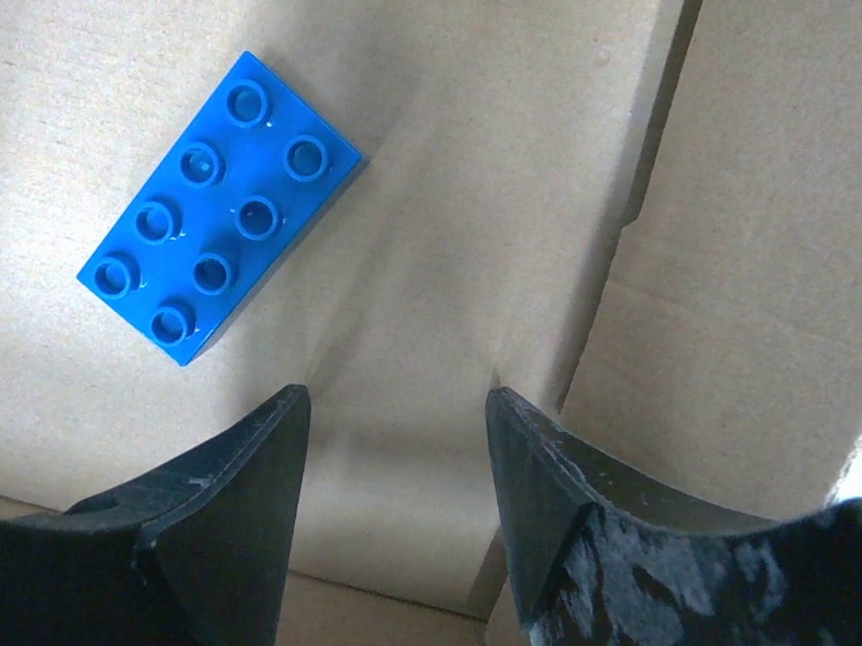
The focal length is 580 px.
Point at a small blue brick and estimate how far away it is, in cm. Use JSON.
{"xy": [261, 164], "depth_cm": 12.6}
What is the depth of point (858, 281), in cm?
8.9
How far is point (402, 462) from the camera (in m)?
0.159
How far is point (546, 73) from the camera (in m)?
0.133
